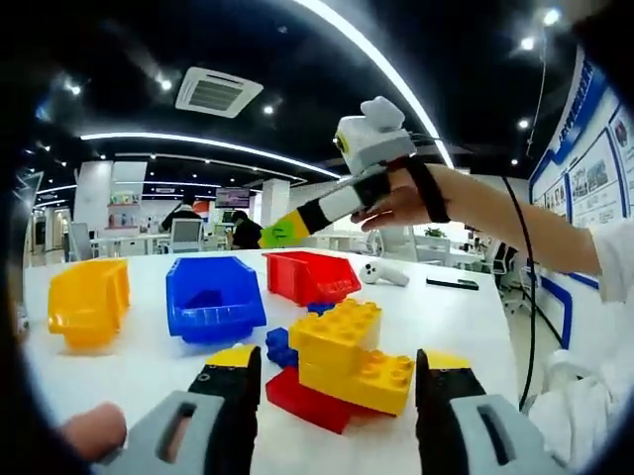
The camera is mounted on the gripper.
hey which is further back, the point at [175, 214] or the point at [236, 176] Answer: the point at [236, 176]
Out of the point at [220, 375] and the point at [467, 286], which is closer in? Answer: the point at [220, 375]
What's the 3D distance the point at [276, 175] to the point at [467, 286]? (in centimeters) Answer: 587cm
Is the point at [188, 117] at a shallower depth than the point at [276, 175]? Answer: yes
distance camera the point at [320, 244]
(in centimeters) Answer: 453cm
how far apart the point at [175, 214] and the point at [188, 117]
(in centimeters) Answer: 167cm
